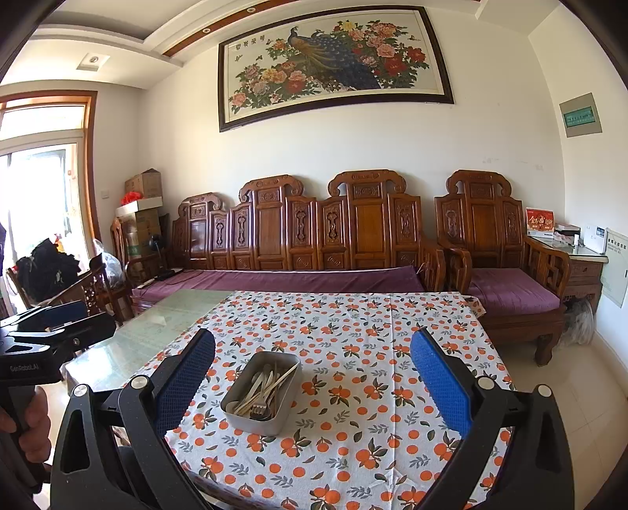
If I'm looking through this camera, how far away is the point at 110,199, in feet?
5.7 feet
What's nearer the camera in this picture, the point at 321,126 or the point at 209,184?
The point at 321,126
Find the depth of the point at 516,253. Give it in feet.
4.0 feet
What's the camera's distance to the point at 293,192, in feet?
5.5 feet
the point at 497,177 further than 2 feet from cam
Yes
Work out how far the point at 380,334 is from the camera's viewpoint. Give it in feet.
2.2 feet
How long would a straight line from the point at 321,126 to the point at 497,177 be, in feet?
4.3 feet
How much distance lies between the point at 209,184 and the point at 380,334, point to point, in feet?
6.1 feet
